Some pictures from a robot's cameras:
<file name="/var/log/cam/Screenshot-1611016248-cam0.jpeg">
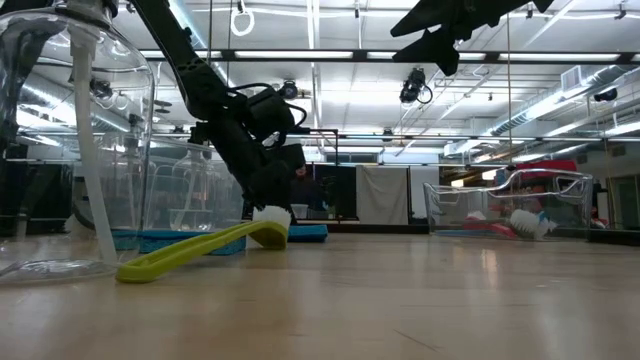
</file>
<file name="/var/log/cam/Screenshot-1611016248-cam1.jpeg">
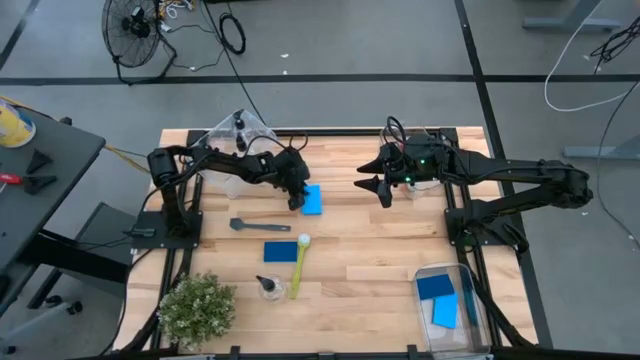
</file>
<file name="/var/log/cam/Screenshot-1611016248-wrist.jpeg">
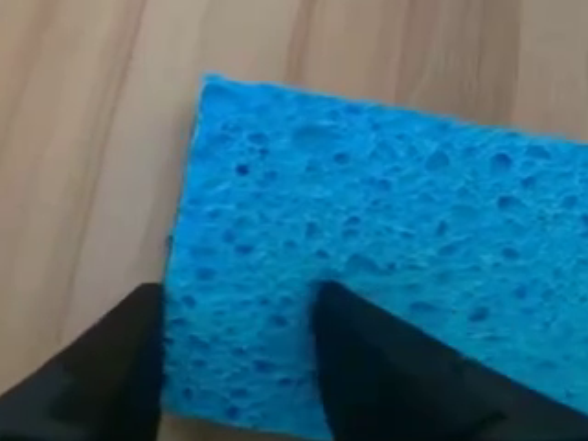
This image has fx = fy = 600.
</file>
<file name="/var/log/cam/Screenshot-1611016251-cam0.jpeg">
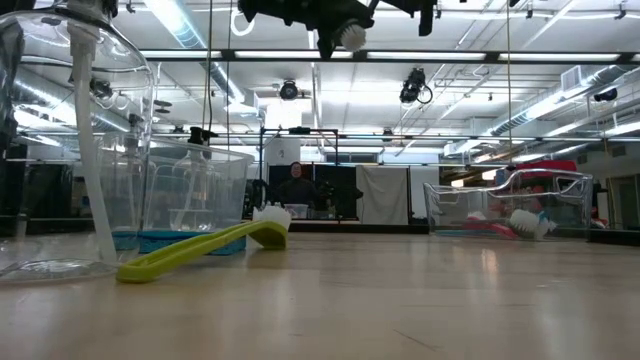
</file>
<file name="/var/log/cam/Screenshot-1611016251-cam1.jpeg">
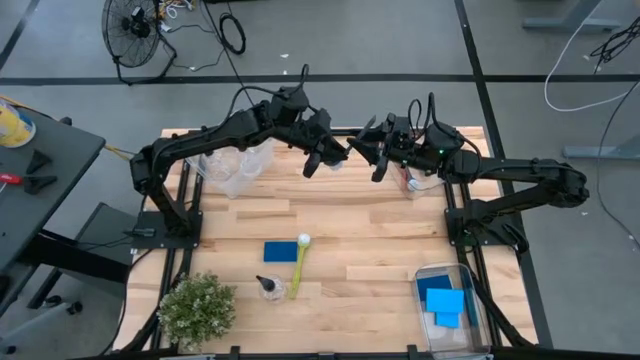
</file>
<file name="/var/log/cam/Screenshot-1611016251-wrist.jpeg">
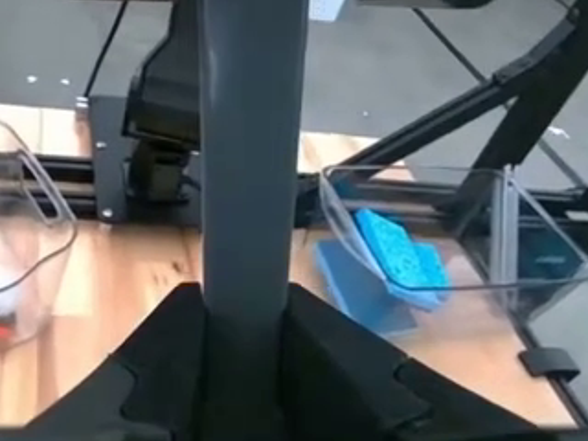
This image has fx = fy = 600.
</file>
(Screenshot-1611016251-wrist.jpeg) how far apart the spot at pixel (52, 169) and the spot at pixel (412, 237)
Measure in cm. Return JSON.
{"value_cm": 40.6}
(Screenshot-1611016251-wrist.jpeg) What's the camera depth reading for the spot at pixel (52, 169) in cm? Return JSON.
{"value_cm": 57.1}
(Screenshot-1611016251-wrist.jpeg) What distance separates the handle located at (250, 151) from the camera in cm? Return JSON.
{"value_cm": 8.3}
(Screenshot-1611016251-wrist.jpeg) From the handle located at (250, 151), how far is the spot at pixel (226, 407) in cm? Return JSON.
{"value_cm": 4.1}
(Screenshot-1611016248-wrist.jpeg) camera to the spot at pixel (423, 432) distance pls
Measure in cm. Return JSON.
{"value_cm": 7.0}
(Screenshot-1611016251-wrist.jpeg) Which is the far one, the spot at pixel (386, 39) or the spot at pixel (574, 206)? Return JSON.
{"value": "spot at pixel (386, 39)"}
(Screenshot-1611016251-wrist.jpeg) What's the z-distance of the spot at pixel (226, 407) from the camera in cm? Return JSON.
{"value_cm": 9.4}
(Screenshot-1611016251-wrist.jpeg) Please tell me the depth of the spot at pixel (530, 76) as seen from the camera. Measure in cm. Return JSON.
{"value_cm": 60.9}
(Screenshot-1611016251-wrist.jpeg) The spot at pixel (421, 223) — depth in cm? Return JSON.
{"value_cm": 72.2}
